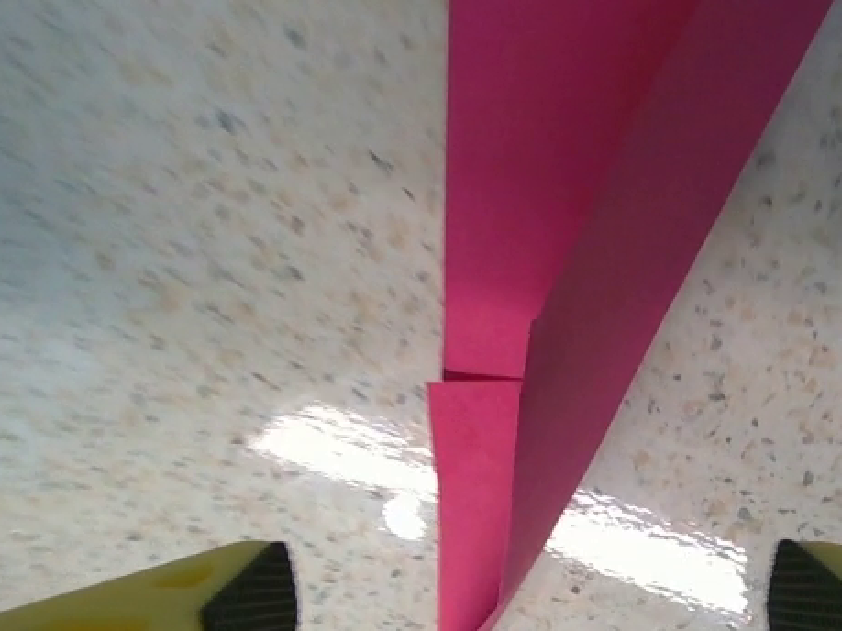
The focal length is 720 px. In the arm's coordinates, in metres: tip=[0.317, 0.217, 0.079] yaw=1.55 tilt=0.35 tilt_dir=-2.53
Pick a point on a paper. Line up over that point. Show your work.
Paper: pixel (639, 6)
Going straight down, the gripper lands at: (594, 417)
Error right in the picture ≈ 0.008 m
Error up in the picture ≈ 0.085 m
Picture right, in the arm's axes = (cos(yaw), sin(yaw)) = (cos(1.55), sin(1.55)) = (0.021, 1.000)
Picture up, in the arm's axes = (-sin(yaw), cos(yaw)) = (-1.000, 0.021)
Move = error right × picture right + error up × picture up = 0.008 × (0.021, 1.000) + 0.085 × (-1.000, 0.021) = (-0.085, 0.010) m
Target = tip + move = (0.317, 0.217) + (-0.085, 0.010) = (0.232, 0.227) m
Distance to move = √((-0.085)² + 0.010²) = 0.086 m
Lined up before the move (within 0.02 m)? 0.086 ≥ 0.02, so no
